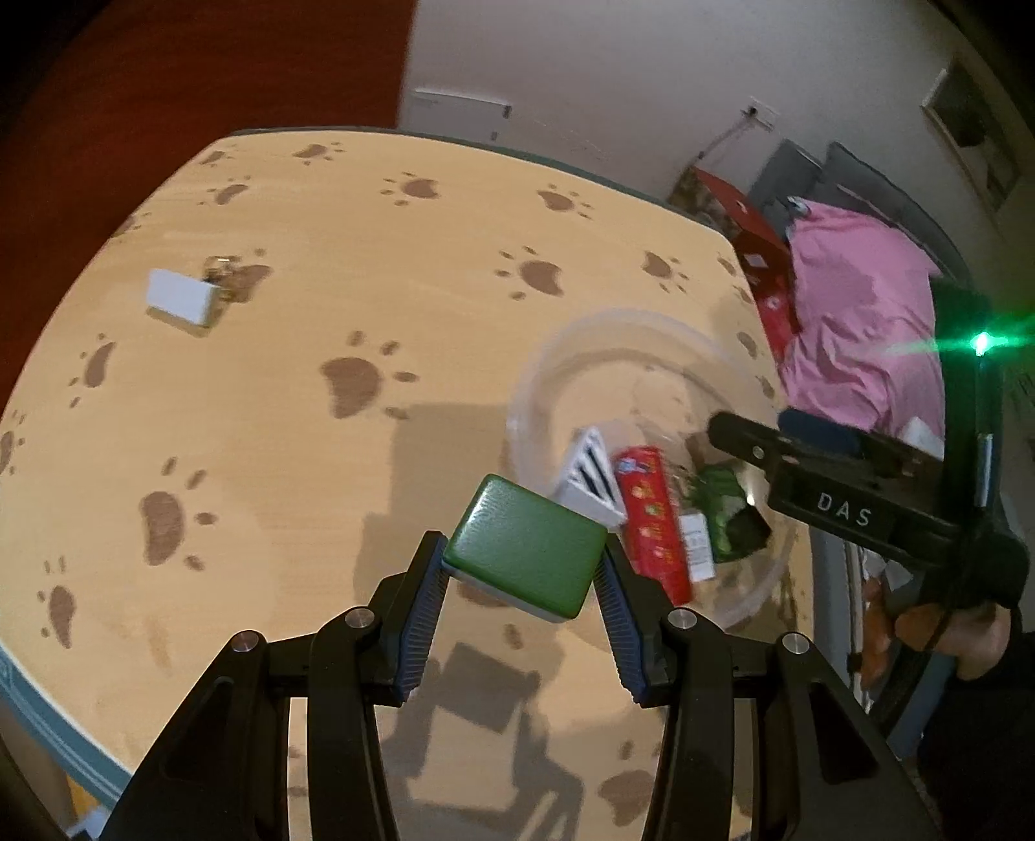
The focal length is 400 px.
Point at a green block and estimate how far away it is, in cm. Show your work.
Pixel: (515, 544)
Edges: (462, 519), (591, 581)
Size in pixels = √((591 − 462)² + (581 − 519)²) = 143 px
True size ≈ 3.8 cm
Distance = focal length × true size ÷ size in pixels = 400 × 3.8 ÷ 143 = 10.6 cm
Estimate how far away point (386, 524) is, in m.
0.204
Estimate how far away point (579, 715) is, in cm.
18.2
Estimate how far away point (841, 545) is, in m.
0.774
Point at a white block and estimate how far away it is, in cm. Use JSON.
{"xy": [195, 302], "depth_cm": 20.4}
